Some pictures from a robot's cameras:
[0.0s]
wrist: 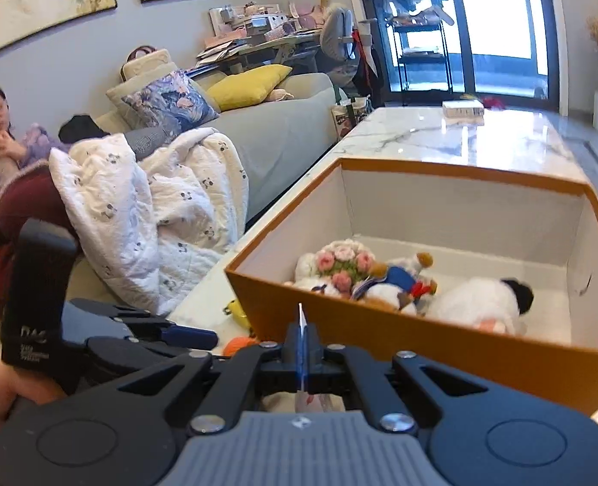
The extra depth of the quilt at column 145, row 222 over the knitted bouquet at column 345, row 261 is 42 cm.
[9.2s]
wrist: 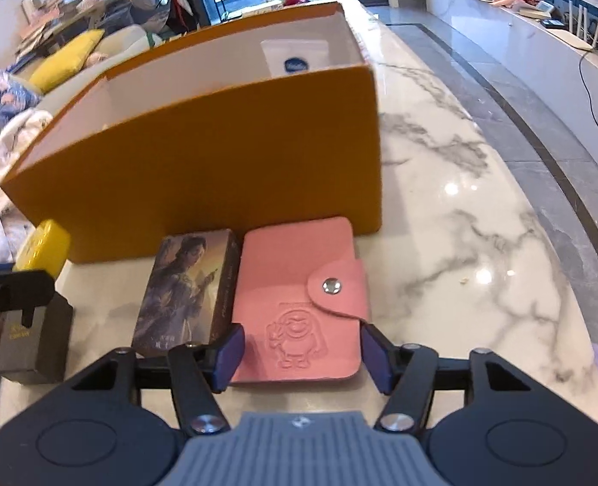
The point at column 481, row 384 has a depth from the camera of 6 cm.
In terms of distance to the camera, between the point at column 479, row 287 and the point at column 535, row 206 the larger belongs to the point at column 535, row 206.
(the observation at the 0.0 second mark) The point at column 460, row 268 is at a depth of 34 cm.
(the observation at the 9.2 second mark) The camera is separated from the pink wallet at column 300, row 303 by 17 cm.
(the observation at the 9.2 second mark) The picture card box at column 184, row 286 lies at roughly 19 cm from the camera.
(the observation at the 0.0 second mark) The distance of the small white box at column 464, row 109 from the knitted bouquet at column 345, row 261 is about 76 cm.
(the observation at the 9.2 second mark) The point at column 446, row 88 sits 33 cm from the camera.
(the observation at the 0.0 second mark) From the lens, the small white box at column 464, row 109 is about 77 cm away.
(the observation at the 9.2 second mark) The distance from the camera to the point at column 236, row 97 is 14 cm.
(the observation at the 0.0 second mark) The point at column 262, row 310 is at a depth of 24 cm.
